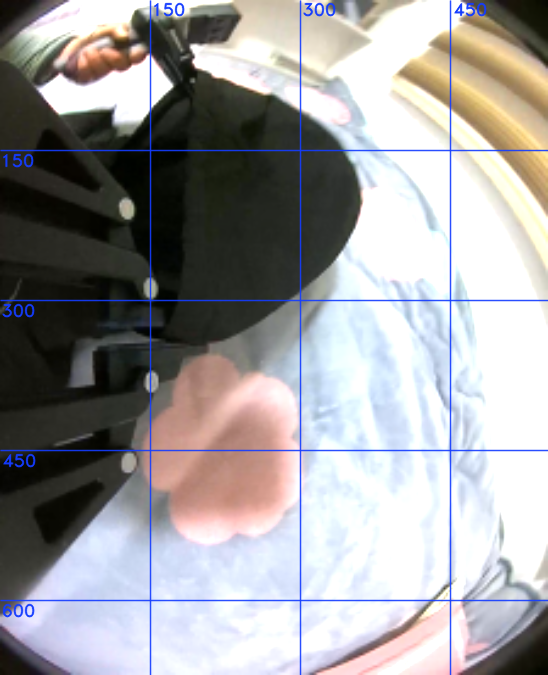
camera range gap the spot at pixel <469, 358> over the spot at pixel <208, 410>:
16.0 cm.
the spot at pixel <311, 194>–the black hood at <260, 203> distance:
4.4 cm.
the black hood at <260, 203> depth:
14.5 cm.
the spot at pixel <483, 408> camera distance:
32.8 cm.
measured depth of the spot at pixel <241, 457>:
19.4 cm.
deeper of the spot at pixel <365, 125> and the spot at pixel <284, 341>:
The spot at pixel <365, 125>.
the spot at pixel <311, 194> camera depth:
16.4 cm.
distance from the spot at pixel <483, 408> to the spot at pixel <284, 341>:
39.6 cm.
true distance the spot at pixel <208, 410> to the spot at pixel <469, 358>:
43.9 cm.
